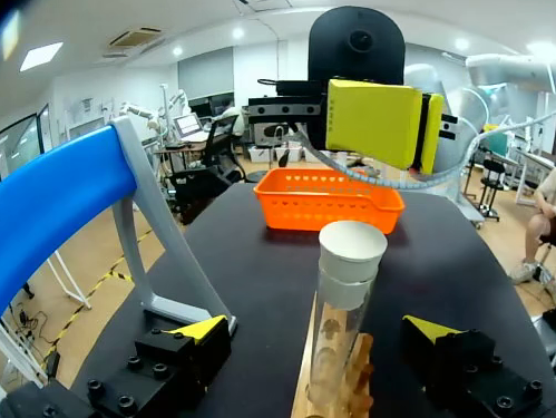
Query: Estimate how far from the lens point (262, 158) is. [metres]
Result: 3.85m
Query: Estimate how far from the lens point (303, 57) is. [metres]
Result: 4.30m
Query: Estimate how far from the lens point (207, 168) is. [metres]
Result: 1.47m
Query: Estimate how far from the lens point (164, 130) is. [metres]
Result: 2.44m
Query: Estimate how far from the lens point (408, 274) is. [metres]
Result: 0.33m
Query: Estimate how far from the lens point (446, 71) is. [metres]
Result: 3.65m
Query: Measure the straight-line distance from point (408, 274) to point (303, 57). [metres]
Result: 5.21m
